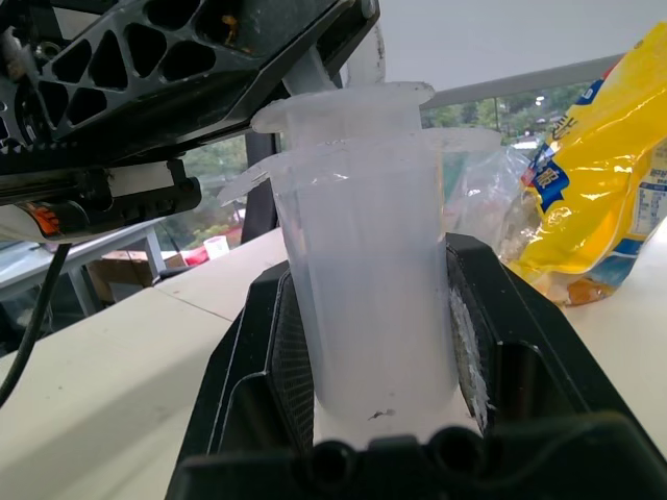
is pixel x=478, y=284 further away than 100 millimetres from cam nope
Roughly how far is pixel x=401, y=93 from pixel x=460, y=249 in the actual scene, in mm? 32 millimetres
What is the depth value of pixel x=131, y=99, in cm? 7.1 centimetres
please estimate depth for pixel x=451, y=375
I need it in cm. 8.5 centimetres
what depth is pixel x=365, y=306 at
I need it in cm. 7.8 centimetres
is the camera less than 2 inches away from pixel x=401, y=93 nope
